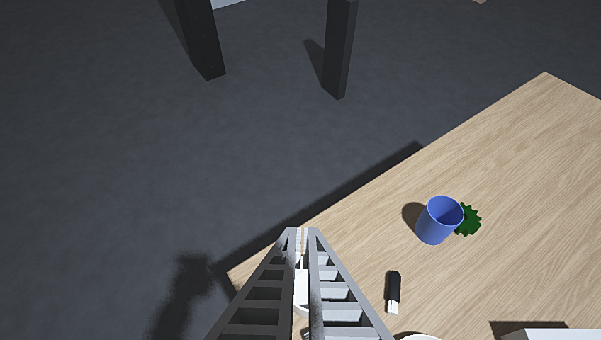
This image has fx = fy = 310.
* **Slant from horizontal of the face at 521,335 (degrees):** 90°
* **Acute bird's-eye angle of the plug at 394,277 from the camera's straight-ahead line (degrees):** 13°
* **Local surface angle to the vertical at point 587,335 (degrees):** 90°
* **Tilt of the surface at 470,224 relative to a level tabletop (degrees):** 0°
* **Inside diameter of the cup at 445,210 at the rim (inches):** 1.8 in
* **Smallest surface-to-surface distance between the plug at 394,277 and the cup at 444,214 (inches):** 2.6 in
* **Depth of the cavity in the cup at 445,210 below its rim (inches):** 2.2 in
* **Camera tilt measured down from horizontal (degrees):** 53°
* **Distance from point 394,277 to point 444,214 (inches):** 4.9 in
